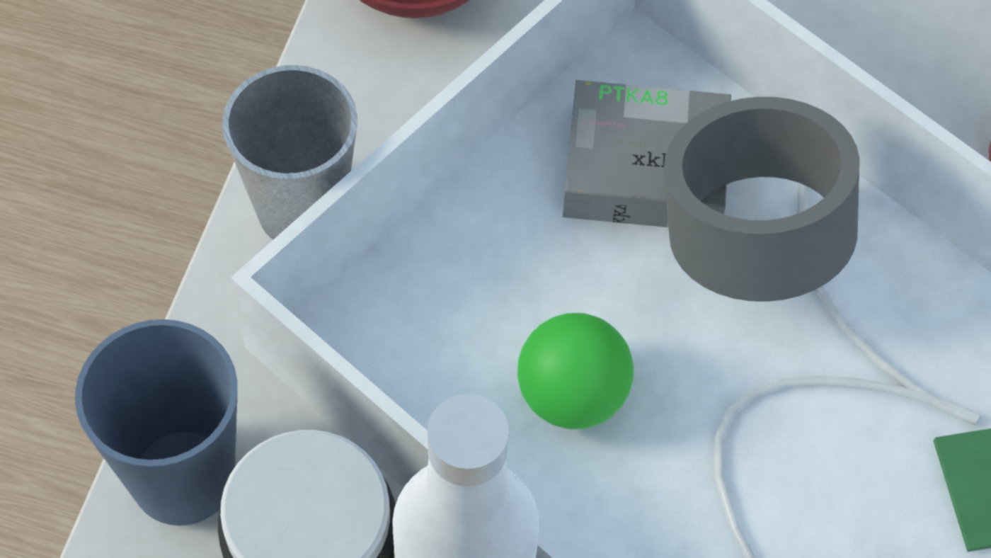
| the ball near (575,370) depth | 37 in |
| the cup near (289,140) depth | 40 in |
| pixel (207,209) depth | 70 in |
| pixel (586,30) depth | 42 in |
